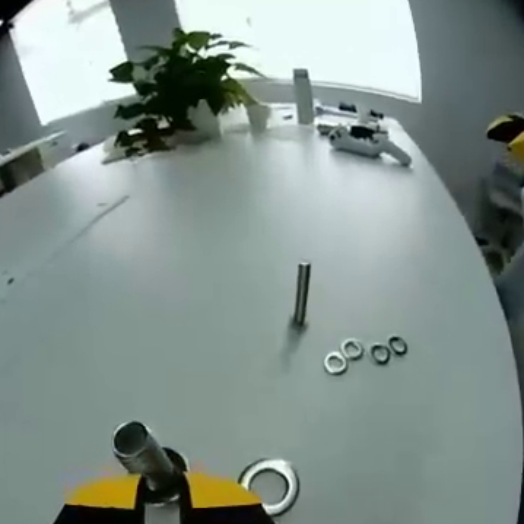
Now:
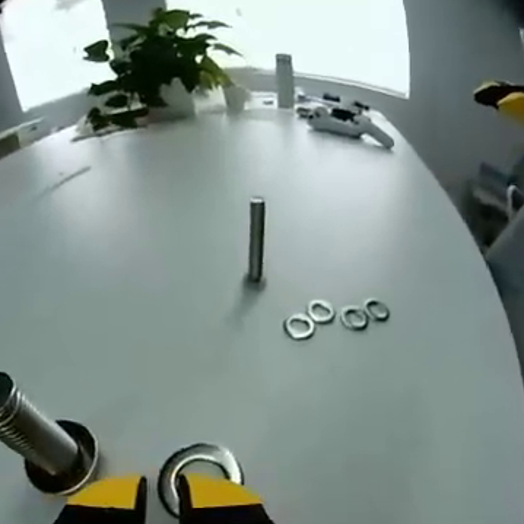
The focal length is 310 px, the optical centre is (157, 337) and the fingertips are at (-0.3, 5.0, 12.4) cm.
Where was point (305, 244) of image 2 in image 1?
[334, 278]
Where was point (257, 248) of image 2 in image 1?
[302, 300]
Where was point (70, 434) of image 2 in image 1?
[170, 458]
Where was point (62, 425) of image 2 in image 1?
[166, 452]
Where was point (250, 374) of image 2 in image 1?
[299, 404]
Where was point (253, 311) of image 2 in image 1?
[298, 350]
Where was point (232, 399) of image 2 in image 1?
[286, 424]
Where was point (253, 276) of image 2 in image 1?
[297, 320]
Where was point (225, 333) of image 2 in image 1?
[275, 370]
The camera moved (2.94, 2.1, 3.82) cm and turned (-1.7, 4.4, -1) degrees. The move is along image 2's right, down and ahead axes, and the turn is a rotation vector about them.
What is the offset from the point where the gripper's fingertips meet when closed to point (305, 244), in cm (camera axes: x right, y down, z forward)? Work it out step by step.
Same point in image 1: (334, 278)
Lens distortion: too large to triangulate
Estimated depth ≈ 22.0 cm
Right of the camera ≈ 11.9 cm
Down from the camera ≈ -7.4 cm
Offset = (right, down, depth) - fingertips = (11.9, -7.4, 22.0) - (-0.3, 5.0, 12.4) = (12.2, -12.4, 9.6) cm
Would the fingertips close on that exact spot? no
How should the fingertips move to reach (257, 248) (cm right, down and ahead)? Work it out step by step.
Same point in image 1: (302, 300)
Lens distortion: noticeable, but triangulation still works here
Corrected for the turn = (302, 300) rotated by (1.7, -4.4, 1) degrees = (275, 294)
Shift in y = 294 - 248 = 46 px
Pixels from centre = 294 - 337 = -43 px
Depth = (focal length · move down - pixels from centre · move ahead) / shift = (310 · 2.1 - (-43) · 3.82) / 46 = (651 - (-164.26)) / 46 = 815.26 / 46 = 17.7 cm
Right of the camera ≈ 6.1 cm
Down from the camera ≈ -5.4 cm
Offset = (right, down, depth) - fingertips = (6.1, -5.4, 17.7) - (-0.3, 5.0, 12.4) = (6.4, -10.4, 5.3) cm
Would the fingertips close on that exact spot? no
